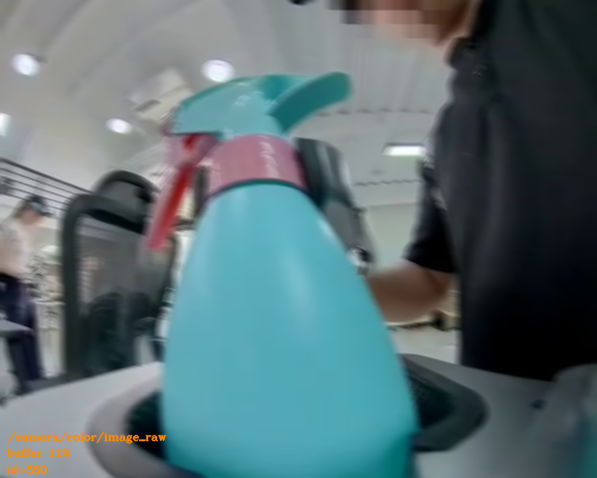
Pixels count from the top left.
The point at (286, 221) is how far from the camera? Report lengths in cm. Roughly 6.3 cm
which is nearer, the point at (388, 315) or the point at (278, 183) The point at (278, 183)
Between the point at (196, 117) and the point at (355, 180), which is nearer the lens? The point at (196, 117)
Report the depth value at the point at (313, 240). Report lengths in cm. Roughly 6.1 cm
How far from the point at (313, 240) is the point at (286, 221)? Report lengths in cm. Roughly 1.1 cm
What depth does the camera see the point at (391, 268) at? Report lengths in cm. Roughly 31.4 cm
